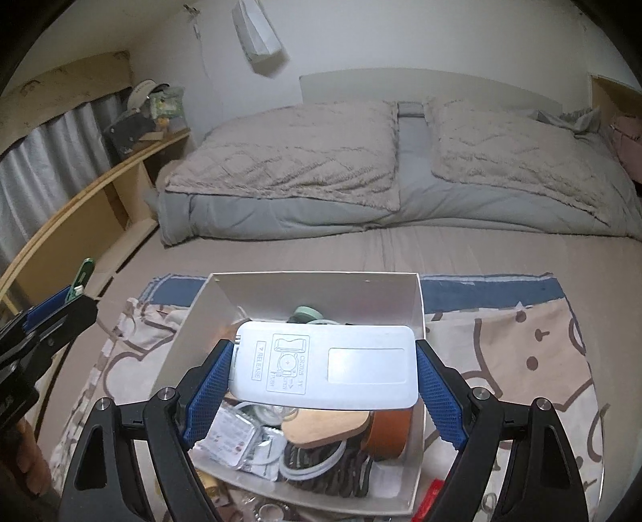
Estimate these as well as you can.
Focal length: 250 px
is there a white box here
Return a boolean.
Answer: True
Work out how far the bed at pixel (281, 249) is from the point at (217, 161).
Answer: ~33.7 cm
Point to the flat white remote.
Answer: (327, 370)
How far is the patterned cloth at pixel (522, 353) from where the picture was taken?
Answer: Depth: 28.0 cm.
